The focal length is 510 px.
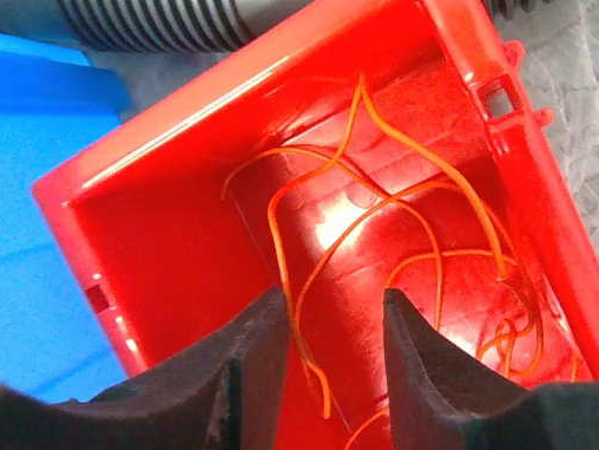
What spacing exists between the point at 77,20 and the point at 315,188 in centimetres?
9.6

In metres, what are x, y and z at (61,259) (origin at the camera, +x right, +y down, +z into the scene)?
(-0.070, 0.010, 0.159)

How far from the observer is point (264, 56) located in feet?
0.37

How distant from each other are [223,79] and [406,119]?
0.08m

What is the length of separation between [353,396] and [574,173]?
0.12 m

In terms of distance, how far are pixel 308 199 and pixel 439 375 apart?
121 millimetres

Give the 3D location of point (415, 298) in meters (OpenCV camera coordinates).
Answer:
(0.044, 0.027, 0.187)

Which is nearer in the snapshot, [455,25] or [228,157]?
[455,25]

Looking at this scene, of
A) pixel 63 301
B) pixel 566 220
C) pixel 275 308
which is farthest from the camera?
pixel 63 301

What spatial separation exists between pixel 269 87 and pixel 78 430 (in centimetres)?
8.9

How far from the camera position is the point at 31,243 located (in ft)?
0.50

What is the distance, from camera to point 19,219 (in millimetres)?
154

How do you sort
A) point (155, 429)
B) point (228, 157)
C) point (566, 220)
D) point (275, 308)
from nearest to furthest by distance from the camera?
point (155, 429) < point (566, 220) < point (275, 308) < point (228, 157)

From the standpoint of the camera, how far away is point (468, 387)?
7.2 centimetres

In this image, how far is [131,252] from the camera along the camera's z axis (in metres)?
0.15

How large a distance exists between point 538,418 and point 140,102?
20.9 centimetres

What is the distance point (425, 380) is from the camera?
3.03 inches

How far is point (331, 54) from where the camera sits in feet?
0.38

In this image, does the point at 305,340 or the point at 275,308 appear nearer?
the point at 275,308

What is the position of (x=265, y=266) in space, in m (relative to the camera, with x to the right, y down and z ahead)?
(-0.013, 0.017, 0.207)

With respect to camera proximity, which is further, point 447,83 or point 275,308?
point 447,83

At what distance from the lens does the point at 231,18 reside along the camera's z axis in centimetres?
15.6

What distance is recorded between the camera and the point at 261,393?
0.364ft
